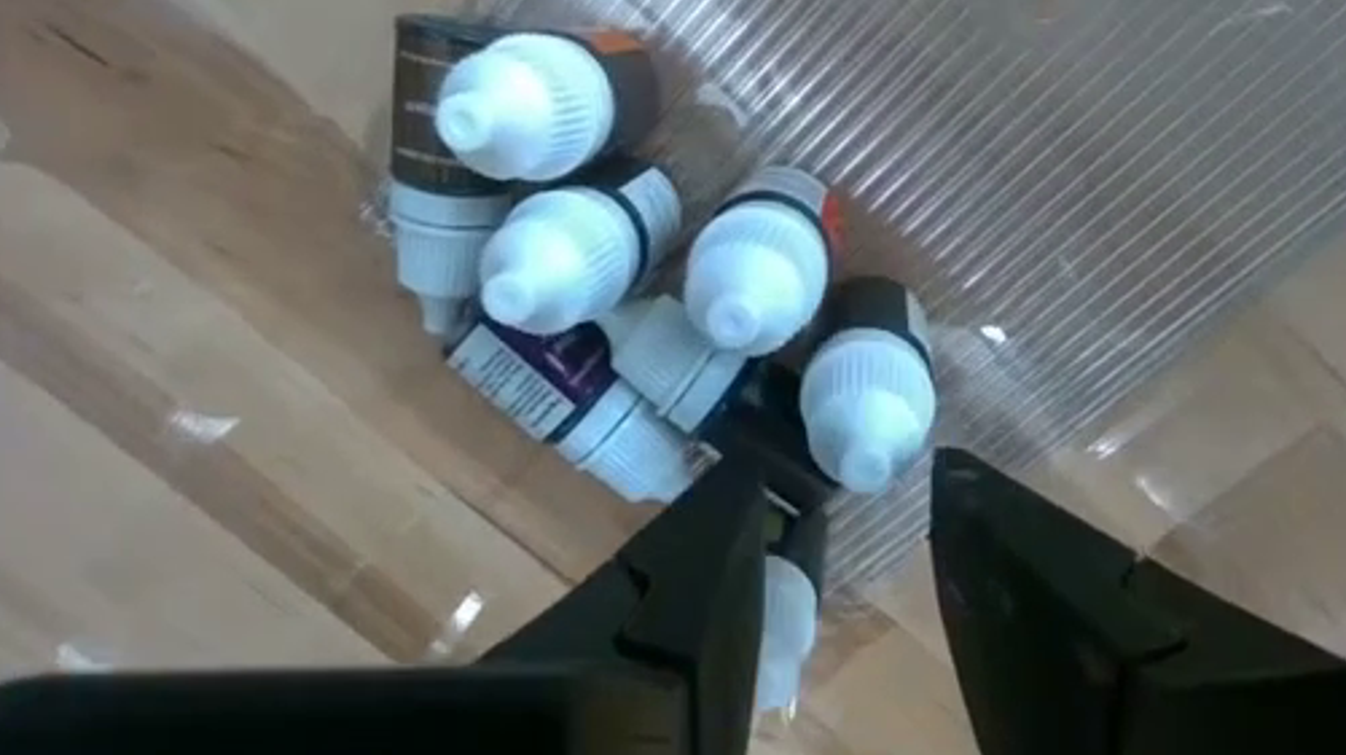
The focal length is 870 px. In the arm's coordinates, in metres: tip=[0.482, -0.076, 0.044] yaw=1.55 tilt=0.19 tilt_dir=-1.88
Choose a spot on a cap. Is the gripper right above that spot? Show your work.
Cap: at (869, 393)
Where the gripper would land: (855, 481)
Offset right in the picture ≈ 0.001 m
Offset up in the picture ≈ 0.011 m
Picture right, in the arm's axes = (cos(yaw), sin(yaw)) = (cos(1.55), sin(1.55)) = (0.021, 1.000)
Picture up, in the arm's axes = (-sin(yaw), cos(yaw)) = (-1.000, 0.021)
Move = offset right * picture right + offset up * picture up = 0.001 * (0.021, 1.000) + 0.011 * (-1.000, 0.021) = (-0.011, 0.001) m
New position = tip + move = (0.482, -0.076) + (-0.011, 0.001) = (0.471, -0.075) m
Distance to move = sqrt((-0.011)^2 + 0.001^2) = 0.011 m
Lined up (within 0.02 m)? 0.011 < 0.02, so yes
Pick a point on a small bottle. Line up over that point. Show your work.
Small bottle: at (587, 235)
Where the gripper would land: (855, 481)
Offset right in the picture ≈ -0.036 m
Offset up in the picture ≈ 0.029 m
Picture right, in the arm's axes = (cos(yaw), sin(yaw)) = (cos(1.55), sin(1.55)) = (0.021, 1.000)
Picture up, in the arm's axes = (-sin(yaw), cos(yaw)) = (-1.000, 0.021)
Move = offset right * picture right + offset up * picture up = -0.036 * (0.021, 1.000) + 0.029 * (-1.000, 0.021) = (-0.030, -0.035) m
New position = tip + move = (0.482, -0.076) + (-0.030, -0.035) = (0.452, -0.111) m
Distance to move = sqrt((-0.030)^2 + (-0.035)^2) = 0.046 m
Lined up to begin with (within 0.02 m)? 0.046 >= 0.02, so no
